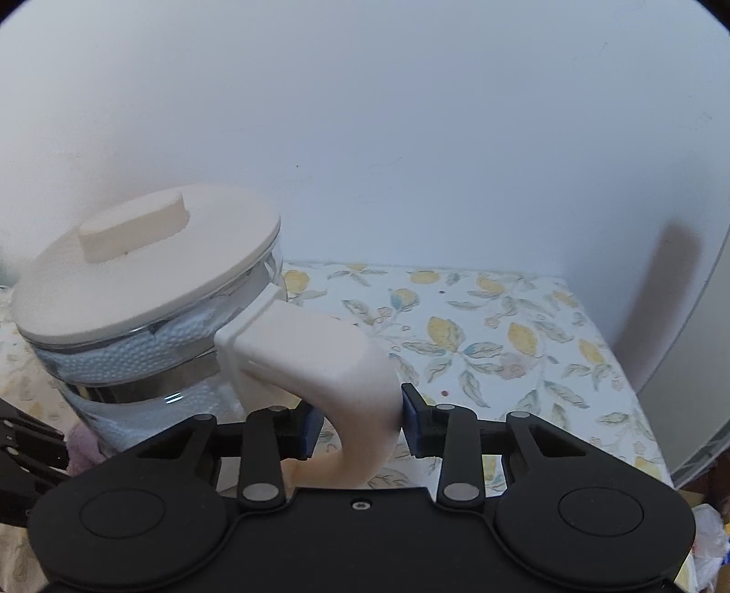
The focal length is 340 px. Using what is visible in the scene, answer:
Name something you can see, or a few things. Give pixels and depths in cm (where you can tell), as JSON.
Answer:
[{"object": "white wall", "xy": [411, 137], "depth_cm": 34.7}, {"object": "lemon-print cloth", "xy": [502, 347], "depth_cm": 32.2}, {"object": "cream lid", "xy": [146, 278]}, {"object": "pale blue cloth", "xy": [137, 356]}]

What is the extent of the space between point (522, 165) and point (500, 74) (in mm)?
119

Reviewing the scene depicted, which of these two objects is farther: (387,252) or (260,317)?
(387,252)

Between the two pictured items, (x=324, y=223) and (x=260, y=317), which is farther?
(x=324, y=223)

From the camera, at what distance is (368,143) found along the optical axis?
0.35m

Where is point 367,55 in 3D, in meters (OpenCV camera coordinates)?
(0.009, -0.285, 0.290)

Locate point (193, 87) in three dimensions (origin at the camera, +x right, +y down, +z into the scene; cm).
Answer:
(-20.3, -27.7, 30.4)

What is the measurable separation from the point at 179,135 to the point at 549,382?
0.51m

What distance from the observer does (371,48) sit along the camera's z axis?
0.932ft

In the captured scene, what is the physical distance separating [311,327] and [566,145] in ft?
1.37

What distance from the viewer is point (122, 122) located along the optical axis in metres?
0.32

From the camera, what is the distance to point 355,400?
9.7 centimetres

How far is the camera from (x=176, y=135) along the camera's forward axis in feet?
1.12

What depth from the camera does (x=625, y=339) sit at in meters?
0.51

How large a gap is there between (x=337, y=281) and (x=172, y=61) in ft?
1.19

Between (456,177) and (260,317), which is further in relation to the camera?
(456,177)

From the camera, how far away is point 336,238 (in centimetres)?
43.1

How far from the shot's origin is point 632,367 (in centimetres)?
54.2
